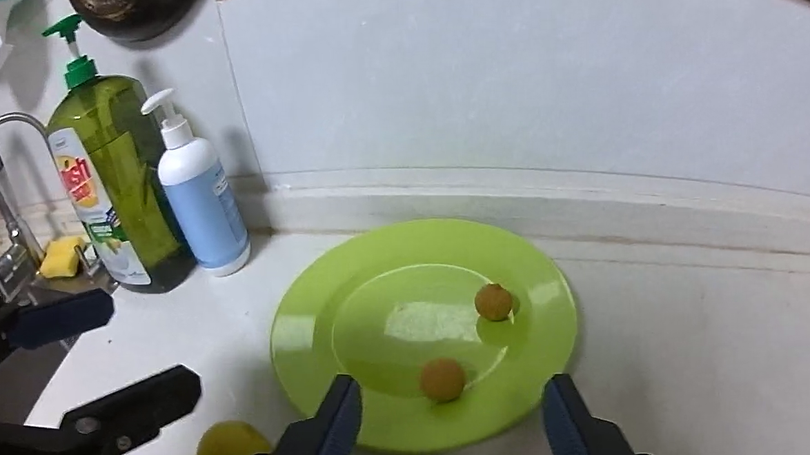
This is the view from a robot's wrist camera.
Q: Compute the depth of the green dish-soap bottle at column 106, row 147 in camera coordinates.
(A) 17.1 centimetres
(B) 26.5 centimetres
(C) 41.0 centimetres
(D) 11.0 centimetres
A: (B) 26.5 centimetres
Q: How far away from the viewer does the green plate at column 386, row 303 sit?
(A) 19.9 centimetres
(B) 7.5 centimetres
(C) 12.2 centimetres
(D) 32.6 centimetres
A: (D) 32.6 centimetres
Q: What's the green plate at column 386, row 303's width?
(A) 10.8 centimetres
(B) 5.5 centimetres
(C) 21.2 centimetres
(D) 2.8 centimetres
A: (C) 21.2 centimetres
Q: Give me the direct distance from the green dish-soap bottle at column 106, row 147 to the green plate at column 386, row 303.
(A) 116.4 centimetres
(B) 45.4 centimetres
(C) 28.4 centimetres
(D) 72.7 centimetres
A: (C) 28.4 centimetres
